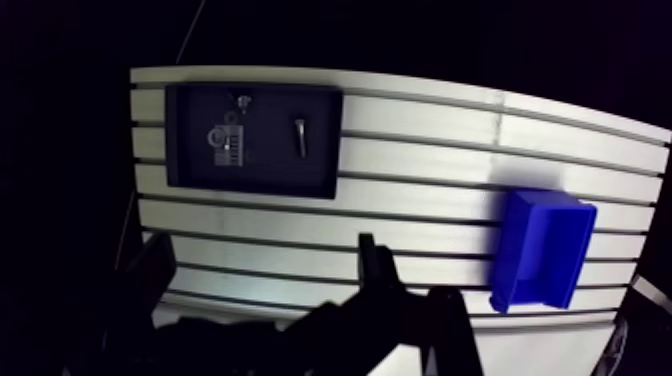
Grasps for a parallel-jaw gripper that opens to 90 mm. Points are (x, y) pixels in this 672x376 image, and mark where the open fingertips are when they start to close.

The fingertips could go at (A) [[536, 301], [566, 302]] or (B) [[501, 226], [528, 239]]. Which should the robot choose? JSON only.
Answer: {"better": "B", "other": "off_balance"}

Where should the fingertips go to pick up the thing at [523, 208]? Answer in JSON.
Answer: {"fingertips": [[547, 216], [553, 179]]}

